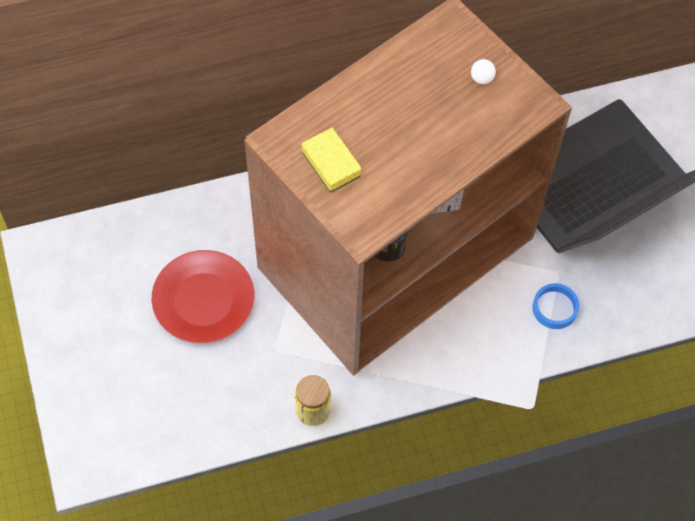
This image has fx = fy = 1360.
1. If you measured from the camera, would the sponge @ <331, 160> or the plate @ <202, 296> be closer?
The sponge
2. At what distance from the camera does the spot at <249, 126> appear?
9.9 feet
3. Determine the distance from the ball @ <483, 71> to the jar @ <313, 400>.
2.3 feet
